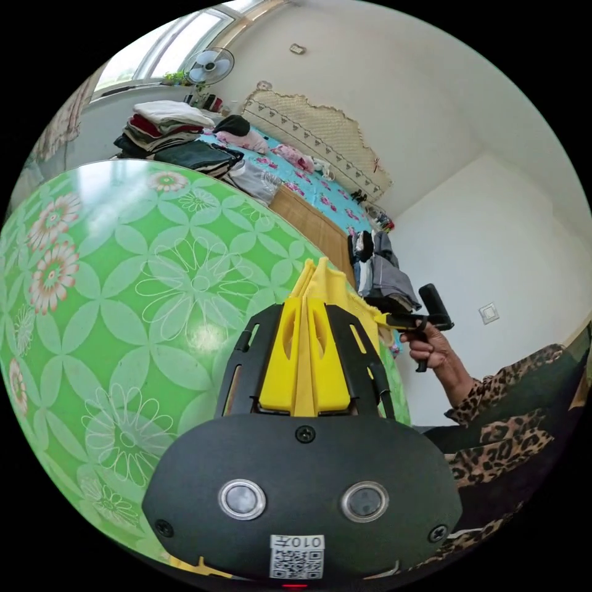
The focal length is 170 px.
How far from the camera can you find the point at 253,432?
1.85 inches

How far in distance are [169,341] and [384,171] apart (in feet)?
8.835

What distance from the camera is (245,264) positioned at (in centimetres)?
22.1

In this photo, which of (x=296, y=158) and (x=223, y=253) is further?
(x=296, y=158)

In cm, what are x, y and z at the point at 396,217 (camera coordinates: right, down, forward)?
(151.6, -130.6, 222.4)

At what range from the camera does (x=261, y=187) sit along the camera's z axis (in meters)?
0.820

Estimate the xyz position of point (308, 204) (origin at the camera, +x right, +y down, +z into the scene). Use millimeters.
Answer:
(78, -698, 1122)

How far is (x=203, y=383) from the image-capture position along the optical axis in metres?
0.136

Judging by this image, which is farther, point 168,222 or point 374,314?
point 374,314

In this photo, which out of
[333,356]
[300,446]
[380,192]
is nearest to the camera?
[300,446]

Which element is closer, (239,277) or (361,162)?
(239,277)

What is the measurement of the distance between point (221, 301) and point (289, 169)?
1640mm

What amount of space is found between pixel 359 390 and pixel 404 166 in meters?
2.811

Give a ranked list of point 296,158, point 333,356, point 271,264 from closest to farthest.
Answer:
point 333,356 < point 271,264 < point 296,158

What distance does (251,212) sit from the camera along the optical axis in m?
0.277

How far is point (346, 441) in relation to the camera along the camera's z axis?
44mm

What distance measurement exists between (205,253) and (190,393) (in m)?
0.158

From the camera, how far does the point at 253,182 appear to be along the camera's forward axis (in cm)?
80.2

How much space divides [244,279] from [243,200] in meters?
0.176

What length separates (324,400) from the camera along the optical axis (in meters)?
0.063

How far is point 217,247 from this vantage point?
0.207m

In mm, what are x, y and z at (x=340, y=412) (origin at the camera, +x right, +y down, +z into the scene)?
(18, 45, 61)

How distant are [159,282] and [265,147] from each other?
1.695m
